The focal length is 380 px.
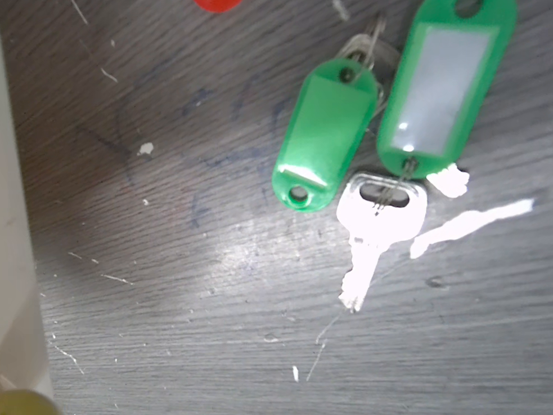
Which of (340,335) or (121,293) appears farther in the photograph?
(121,293)

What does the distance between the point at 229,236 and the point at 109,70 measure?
0.254 feet

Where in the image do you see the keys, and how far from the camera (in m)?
(376, 217), 0.138 m

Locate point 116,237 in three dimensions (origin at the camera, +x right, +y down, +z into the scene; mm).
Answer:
(-79, 14, 173)

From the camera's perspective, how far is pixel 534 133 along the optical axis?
119mm

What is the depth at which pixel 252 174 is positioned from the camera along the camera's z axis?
0.466 ft

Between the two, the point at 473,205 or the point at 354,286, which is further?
the point at 354,286

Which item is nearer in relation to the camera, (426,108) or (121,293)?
(426,108)

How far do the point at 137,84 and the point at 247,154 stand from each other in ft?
0.160

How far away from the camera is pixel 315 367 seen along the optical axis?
0.574ft

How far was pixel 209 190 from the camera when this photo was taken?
149 mm

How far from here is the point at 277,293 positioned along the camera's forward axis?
162 mm

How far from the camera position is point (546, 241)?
0.428ft

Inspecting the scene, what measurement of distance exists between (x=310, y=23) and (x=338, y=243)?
2.73 inches

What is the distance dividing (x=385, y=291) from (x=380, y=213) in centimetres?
3.0

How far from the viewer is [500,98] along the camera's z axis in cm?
11.7

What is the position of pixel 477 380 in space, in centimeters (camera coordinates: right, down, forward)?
(7.0, 6.0, 15.7)

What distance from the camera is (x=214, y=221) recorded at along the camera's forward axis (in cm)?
15.5
